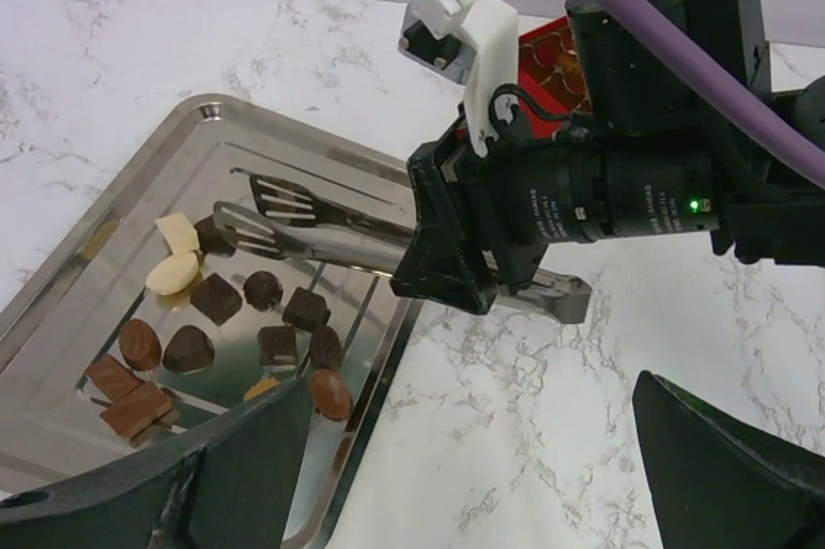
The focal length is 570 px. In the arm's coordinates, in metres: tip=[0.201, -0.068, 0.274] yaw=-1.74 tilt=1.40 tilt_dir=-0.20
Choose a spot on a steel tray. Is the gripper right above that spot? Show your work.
Steel tray: pixel (88, 260)
Spot straight below the gripper: (384, 544)
Offset right in the image ~ -0.234 m
Offset up in the image ~ 0.186 m
Image right, in the arm's axes = (cos(yaw), sin(yaw)) = (cos(-1.74), sin(-1.74)) = (-0.168, -0.986)
Image up, in the arm's axes = (-sin(yaw), cos(yaw)) = (0.986, -0.168)
Move = offset right * image right + offset up * image up = -0.234 * (-0.168, -0.986) + 0.186 * (0.986, -0.168) = (0.223, 0.199) m
New position = tip + move = (0.201, -0.068) + (0.223, 0.199) = (0.424, 0.131) m
Length of the move = sqrt(0.223**2 + 0.199**2) = 0.299 m
Lined up (within 0.02 m)? 0.299 >= 0.02, so no
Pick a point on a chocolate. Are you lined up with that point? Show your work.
Chocolate: pixel (219, 301)
Spot straight below the gripper: (384, 544)
Offset right in the image ~ -0.132 m
Offset up in the image ~ 0.157 m
Image right, in the arm's axes = (cos(yaw), sin(yaw)) = (cos(-1.74), sin(-1.74)) = (-0.168, -0.986)
Image up, in the arm's axes = (-sin(yaw), cos(yaw)) = (0.986, -0.168)
Move = offset right * image right + offset up * image up = -0.132 * (-0.168, -0.986) + 0.157 * (0.986, -0.168) = (0.177, 0.104) m
New position = tip + move = (0.201, -0.068) + (0.177, 0.104) = (0.378, 0.036) m
Length of the move = sqrt(0.177**2 + 0.104**2) = 0.205 m
Lined up (within 0.02 m)? 0.205 >= 0.02, so no
